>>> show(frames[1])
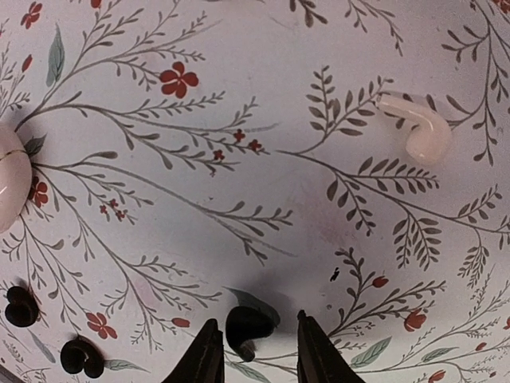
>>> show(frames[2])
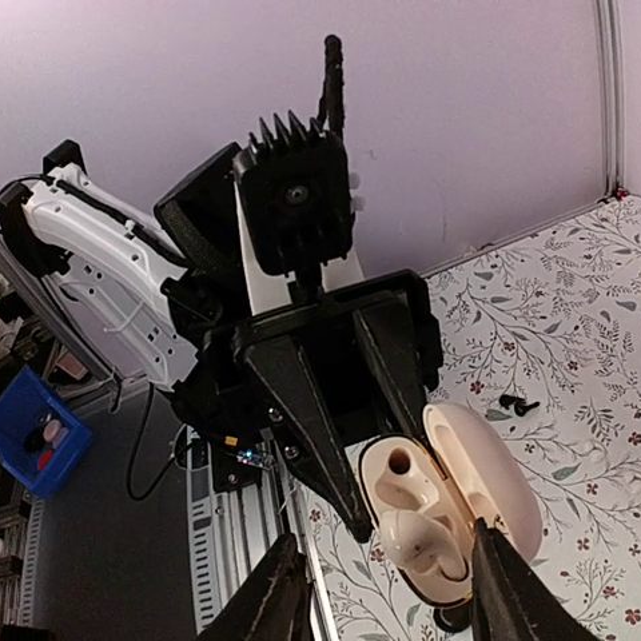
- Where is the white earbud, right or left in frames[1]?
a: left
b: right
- b
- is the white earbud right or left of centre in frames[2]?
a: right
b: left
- a
